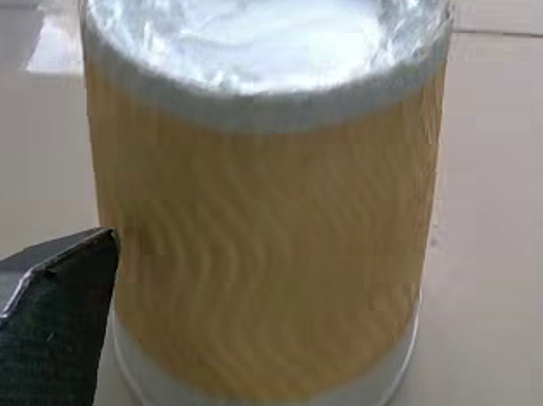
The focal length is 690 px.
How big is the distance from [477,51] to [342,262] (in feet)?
0.465

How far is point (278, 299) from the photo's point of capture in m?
0.109

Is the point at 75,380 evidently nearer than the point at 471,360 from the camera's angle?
Yes

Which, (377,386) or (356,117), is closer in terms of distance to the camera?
(356,117)

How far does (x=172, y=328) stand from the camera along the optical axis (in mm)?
118

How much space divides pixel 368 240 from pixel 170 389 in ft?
0.165

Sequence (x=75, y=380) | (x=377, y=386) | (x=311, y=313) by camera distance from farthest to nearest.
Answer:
(x=377, y=386) → (x=311, y=313) → (x=75, y=380)

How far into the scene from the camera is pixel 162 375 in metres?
0.130

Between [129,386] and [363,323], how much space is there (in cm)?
5.4

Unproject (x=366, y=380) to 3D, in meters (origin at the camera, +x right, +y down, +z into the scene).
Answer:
(0.019, 0.034, 0.133)

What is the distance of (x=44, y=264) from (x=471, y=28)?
0.190 metres

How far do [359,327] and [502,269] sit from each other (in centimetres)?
5.9

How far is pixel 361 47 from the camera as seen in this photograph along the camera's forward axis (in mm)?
91

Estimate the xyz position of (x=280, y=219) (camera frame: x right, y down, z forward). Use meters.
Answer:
(0.001, 0.002, 0.101)

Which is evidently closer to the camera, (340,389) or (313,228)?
(313,228)

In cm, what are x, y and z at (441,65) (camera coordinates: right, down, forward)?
(2.5, -2.0, 9.9)

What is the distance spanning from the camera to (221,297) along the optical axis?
0.360 ft

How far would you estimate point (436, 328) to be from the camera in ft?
0.504

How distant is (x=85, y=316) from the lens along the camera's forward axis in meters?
0.090

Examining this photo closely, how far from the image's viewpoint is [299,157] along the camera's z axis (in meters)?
0.096

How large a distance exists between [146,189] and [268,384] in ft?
0.139

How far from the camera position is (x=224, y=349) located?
117mm

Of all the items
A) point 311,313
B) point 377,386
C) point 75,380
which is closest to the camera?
point 75,380
